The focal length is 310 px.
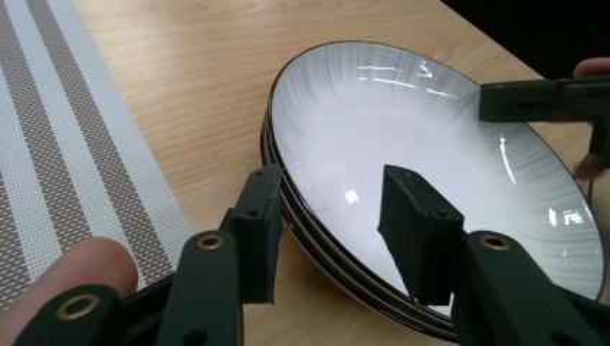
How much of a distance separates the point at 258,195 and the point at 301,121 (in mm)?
105

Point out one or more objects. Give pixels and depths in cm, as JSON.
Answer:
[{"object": "top plate", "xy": [403, 116], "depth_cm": 21.8}]

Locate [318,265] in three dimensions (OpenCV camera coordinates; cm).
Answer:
(0.5, 3.4, 11.6)

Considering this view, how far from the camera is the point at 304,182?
0.160 meters

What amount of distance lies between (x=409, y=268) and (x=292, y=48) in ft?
0.775

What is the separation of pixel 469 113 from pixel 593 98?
0.064 metres

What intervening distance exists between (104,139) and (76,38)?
0.090m

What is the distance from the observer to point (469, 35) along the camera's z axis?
16.82 inches

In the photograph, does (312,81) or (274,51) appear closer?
(312,81)

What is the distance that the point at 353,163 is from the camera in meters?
0.186

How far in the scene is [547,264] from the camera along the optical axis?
0.549ft

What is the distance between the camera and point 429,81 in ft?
0.718

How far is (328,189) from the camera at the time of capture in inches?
6.68

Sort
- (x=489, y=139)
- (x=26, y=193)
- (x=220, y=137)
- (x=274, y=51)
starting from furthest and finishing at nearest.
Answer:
(x=274, y=51), (x=489, y=139), (x=220, y=137), (x=26, y=193)

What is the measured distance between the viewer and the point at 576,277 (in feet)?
0.508

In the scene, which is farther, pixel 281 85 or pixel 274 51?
pixel 274 51

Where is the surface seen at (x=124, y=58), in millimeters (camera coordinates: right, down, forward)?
(-118, -75, 203)

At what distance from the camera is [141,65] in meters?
0.203
